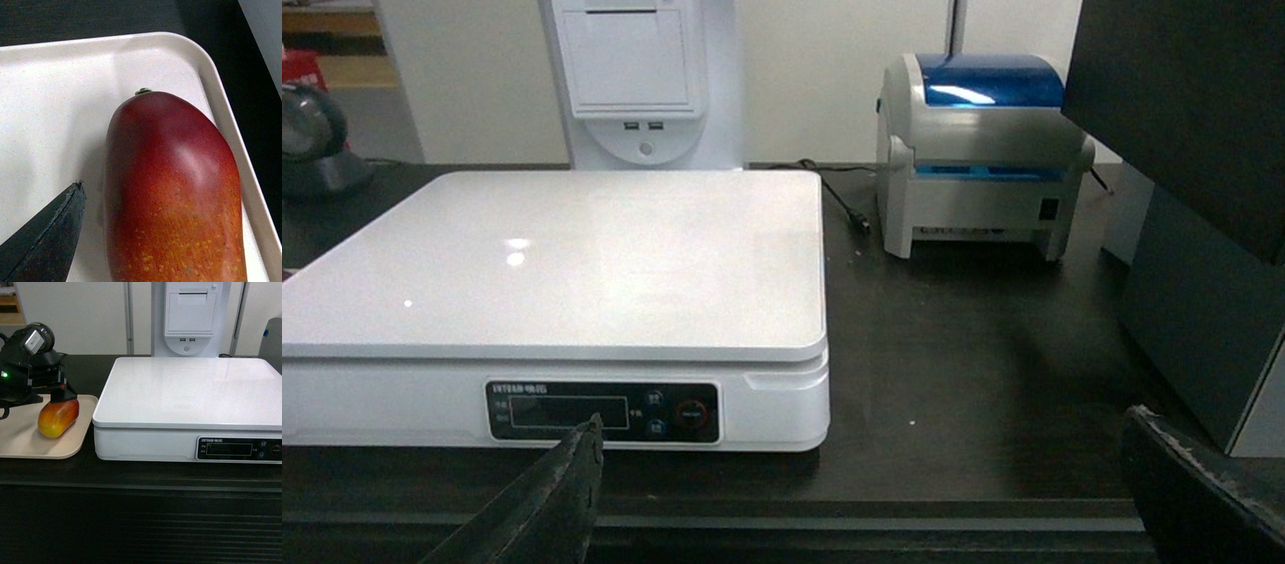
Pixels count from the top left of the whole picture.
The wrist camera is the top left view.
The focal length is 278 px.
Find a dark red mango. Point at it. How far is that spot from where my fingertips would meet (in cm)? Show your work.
Where the fingertips would meet: pixel (195, 184), depth ~ 10.0 cm
Dark red mango: pixel (175, 192), depth ~ 10.2 cm
Forward = object depth - fingertip depth = 10.2 - 10.0 = 0.2 cm
Right of the fingertips ~ -0.7 cm
Down from the fingertips ~ 0.4 cm
Straight-line distance = sqrt(forward**2 + right**2 + down**2) = sqrt(0.2**2 + (-0.7)**2 + 0.4**2) = 0.8 cm
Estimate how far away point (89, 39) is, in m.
0.177
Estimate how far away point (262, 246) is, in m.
0.154
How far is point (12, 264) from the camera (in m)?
0.063
